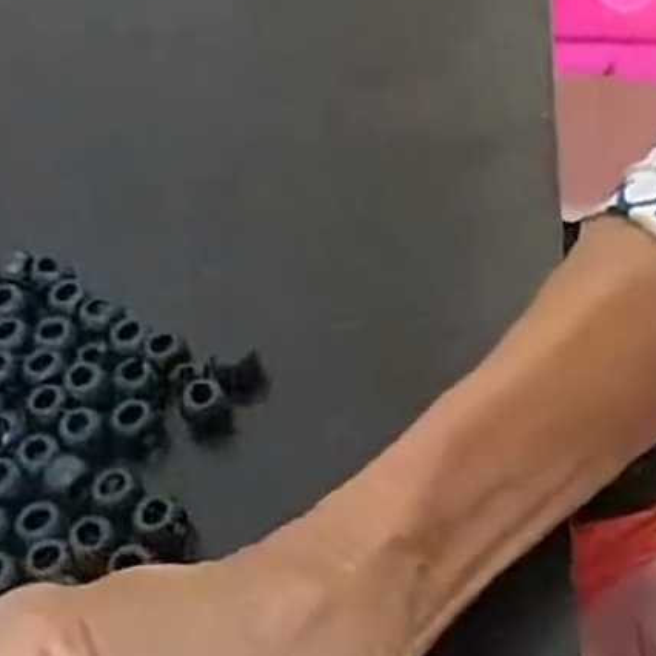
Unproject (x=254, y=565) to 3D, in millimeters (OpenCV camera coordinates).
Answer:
(-16, 51, 239)

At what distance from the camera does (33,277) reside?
1.270 ft

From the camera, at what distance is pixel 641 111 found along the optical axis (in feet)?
3.935

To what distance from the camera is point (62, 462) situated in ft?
1.095

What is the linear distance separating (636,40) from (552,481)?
759 mm

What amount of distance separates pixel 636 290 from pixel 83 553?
170mm

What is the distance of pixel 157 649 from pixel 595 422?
12.8cm

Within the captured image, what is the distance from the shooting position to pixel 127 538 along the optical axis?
31.6 cm

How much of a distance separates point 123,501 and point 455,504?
0.350ft

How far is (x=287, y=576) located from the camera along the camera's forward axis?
23.3 cm

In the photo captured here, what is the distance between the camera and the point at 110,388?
35.1cm

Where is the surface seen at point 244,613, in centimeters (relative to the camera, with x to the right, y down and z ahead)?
(-1.7, 5.8, 22.5)

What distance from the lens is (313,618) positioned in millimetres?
225

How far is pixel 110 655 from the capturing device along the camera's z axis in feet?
0.724

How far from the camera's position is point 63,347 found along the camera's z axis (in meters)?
0.363

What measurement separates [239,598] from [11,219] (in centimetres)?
53.2

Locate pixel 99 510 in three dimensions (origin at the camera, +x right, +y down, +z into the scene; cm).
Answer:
(-6.6, 5.3, 32.3)
